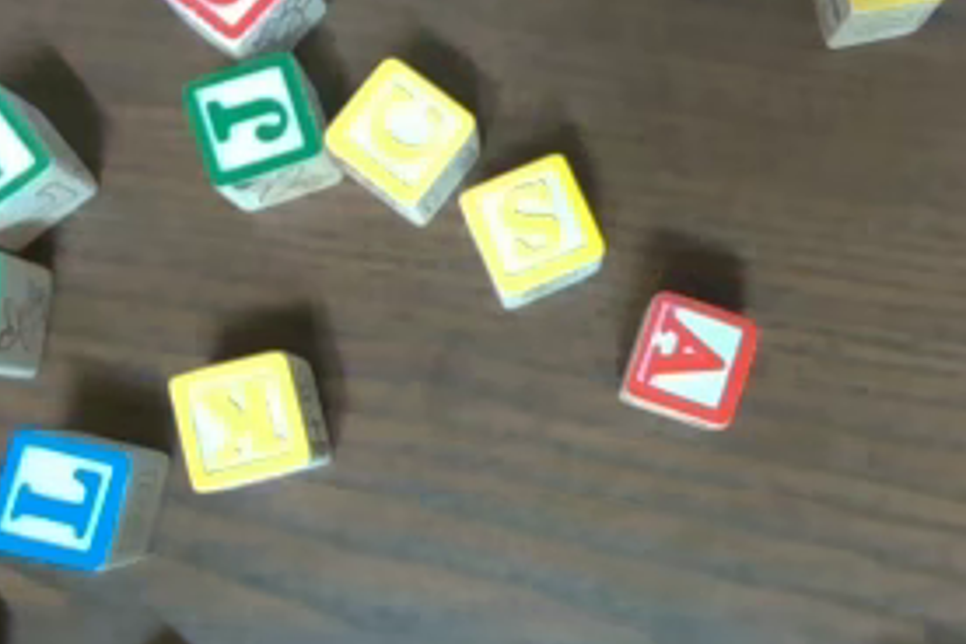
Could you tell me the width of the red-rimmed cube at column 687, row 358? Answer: 0.031 metres.
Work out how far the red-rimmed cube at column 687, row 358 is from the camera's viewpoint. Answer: 0.298 metres.
